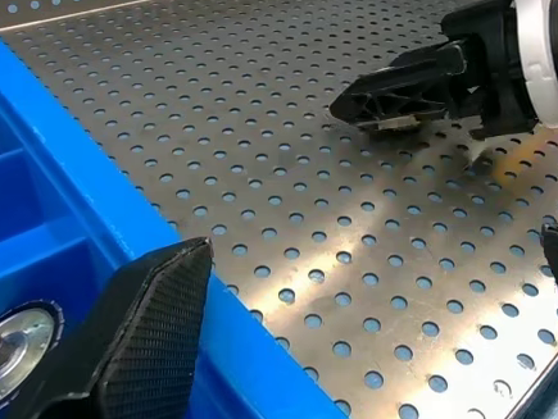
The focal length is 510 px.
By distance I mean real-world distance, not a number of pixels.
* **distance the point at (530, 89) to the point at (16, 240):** 21 centimeters
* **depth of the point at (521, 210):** 22 centimeters
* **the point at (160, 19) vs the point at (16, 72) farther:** The point at (160, 19)
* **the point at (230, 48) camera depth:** 35 centimeters
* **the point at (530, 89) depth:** 20 centimeters
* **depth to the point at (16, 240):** 20 centimeters
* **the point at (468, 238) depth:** 21 centimeters
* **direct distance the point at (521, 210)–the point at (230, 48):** 22 centimeters
